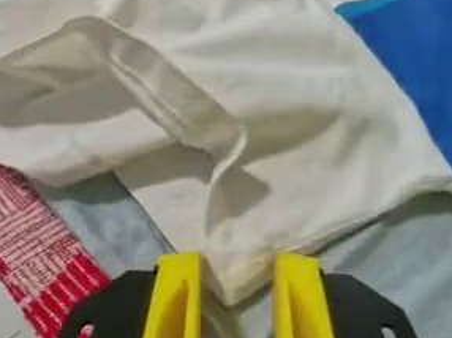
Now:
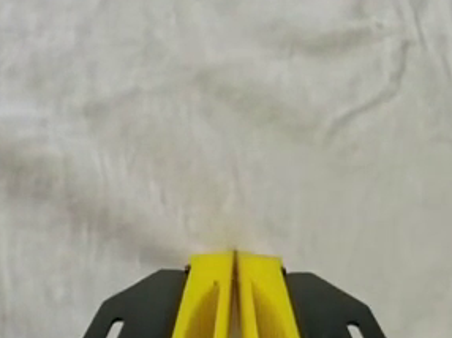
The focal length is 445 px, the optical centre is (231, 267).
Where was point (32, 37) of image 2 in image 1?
out of view
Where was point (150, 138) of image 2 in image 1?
out of view
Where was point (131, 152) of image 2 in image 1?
out of view
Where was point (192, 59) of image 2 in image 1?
out of view
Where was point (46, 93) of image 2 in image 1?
out of view
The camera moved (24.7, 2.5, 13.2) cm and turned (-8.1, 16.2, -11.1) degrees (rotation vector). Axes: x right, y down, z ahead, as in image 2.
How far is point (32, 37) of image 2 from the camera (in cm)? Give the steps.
Same point in image 1: out of view, so can't triangulate
Depth ≈ 15.6 cm
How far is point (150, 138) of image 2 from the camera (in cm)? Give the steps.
Same point in image 1: out of view, so can't triangulate
Depth ≈ 17.5 cm
